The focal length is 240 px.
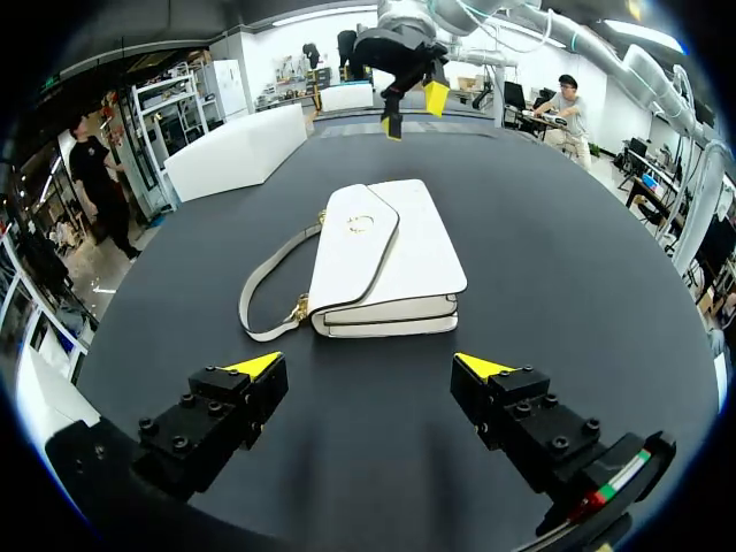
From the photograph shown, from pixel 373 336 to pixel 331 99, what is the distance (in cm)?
162.7

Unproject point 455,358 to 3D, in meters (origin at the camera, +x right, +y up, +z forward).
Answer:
(0.043, -0.040, 0.107)

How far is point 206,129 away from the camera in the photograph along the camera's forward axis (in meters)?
2.67

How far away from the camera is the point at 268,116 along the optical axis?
54.1 centimetres

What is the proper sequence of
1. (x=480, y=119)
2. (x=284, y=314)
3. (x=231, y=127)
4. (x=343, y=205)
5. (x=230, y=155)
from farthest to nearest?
(x=480, y=119)
(x=231, y=127)
(x=230, y=155)
(x=343, y=205)
(x=284, y=314)

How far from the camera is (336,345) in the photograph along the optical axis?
22.8 cm

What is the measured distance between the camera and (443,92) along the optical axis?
0.741 ft

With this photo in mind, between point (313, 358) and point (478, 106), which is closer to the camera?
point (313, 358)

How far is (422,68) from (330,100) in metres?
1.39

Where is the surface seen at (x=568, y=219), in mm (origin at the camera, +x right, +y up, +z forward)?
(393, 109, 346)

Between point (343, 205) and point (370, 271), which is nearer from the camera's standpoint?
point (370, 271)

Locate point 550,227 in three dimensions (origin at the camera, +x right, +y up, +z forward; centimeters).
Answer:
(31.8, 8.3, 33.1)

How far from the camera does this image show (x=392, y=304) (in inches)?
7.79

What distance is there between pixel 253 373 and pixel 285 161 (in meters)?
0.69

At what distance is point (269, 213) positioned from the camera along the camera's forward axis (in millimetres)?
421

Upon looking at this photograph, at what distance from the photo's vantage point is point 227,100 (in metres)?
3.06

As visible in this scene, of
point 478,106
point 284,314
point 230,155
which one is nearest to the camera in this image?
point 284,314

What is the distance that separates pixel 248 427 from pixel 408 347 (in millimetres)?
175

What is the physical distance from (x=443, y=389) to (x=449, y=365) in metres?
0.02

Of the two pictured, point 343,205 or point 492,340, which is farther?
point 343,205

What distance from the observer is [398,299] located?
0.19m

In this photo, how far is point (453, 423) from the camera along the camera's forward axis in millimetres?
165

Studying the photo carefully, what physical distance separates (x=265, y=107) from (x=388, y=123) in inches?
207.96
